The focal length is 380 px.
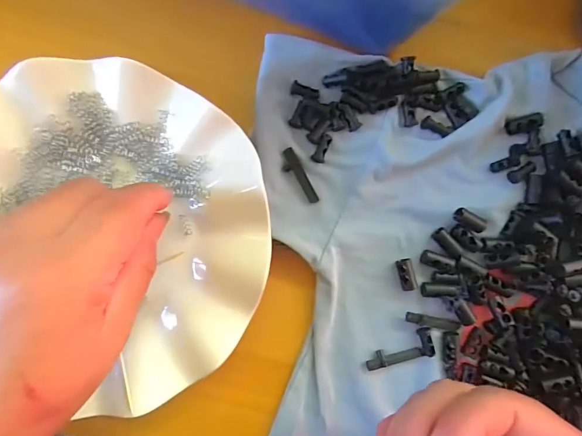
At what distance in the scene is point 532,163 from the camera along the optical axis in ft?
0.759

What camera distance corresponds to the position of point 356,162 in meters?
0.222

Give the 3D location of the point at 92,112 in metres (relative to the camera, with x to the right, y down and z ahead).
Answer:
(-0.107, -0.057, 0.200)

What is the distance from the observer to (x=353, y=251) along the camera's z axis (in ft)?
0.733

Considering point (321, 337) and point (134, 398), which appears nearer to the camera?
point (134, 398)

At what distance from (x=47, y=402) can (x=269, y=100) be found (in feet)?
0.575

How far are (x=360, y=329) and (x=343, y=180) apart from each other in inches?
3.52

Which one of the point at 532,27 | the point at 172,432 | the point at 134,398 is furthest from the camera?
the point at 532,27

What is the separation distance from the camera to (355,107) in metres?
0.221

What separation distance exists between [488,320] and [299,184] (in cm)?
14.0

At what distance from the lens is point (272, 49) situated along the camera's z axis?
216mm

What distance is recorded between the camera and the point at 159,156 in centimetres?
20.8

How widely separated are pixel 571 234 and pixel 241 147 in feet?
0.647

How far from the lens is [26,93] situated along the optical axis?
0.192m

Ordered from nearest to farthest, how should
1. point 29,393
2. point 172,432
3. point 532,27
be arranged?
1. point 29,393
2. point 172,432
3. point 532,27

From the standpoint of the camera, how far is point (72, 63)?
0.630 feet

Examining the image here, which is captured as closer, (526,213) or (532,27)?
(526,213)

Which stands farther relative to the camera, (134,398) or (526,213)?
(526,213)

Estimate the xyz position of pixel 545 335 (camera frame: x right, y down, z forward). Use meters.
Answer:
(0.149, 0.069, 0.223)

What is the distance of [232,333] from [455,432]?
11.0cm

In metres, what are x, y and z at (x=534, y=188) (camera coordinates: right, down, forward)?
(0.146, -0.018, 0.229)

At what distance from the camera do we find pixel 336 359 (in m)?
0.224

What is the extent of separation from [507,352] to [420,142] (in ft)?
0.449
